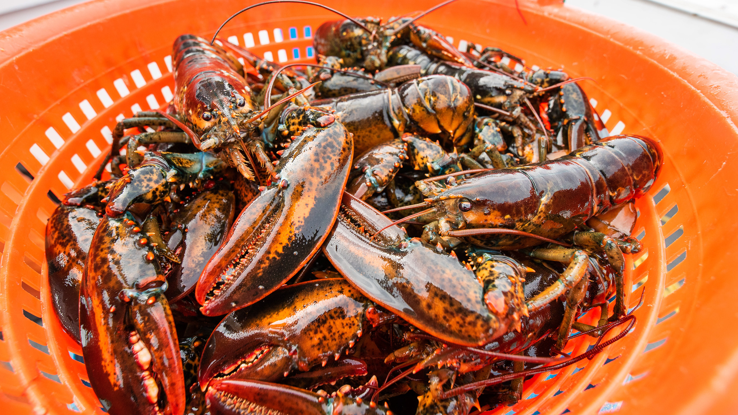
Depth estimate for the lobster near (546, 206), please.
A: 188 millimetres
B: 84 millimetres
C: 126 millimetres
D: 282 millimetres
D: 282 millimetres
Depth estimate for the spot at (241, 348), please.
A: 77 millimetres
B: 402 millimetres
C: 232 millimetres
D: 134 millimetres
C: 232 millimetres
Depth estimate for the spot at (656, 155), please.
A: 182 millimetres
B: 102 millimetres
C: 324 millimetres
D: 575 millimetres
C: 324 millimetres
